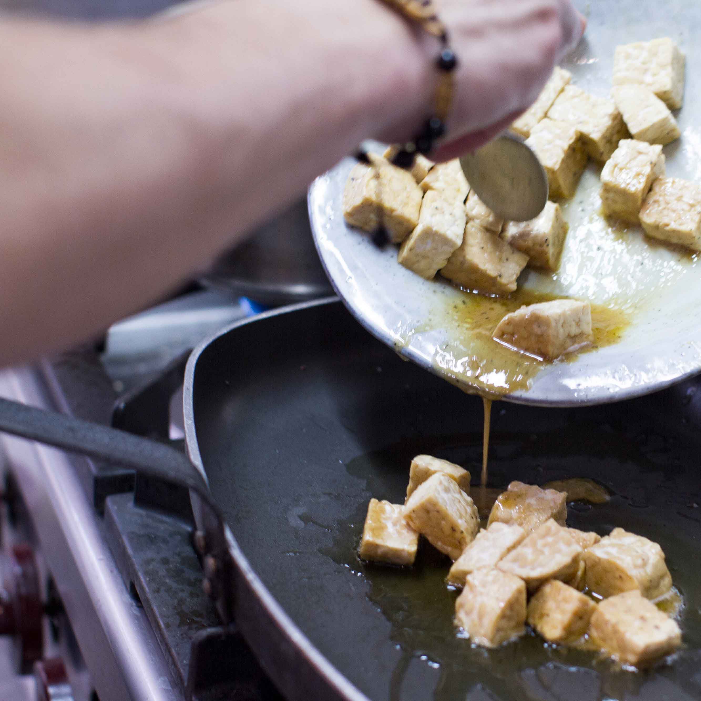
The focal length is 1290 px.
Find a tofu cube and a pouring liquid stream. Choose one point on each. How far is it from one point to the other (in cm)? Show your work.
Tofu cube: at (547, 328), depth: about 45.6 cm
Pouring liquid stream: at (485, 439), depth: about 49.5 cm
Difference in the image plane: about 4.8 cm
Depth difference = 49.5 - 45.6 = 3.9 cm
Total distance = sqrt(difference in the image plane^2 + depth difference^2) = sqrt(4.8^2 + 3.9^2) = 6.2 cm
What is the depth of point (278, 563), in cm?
45.2
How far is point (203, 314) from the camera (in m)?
0.651
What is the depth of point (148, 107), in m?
0.314
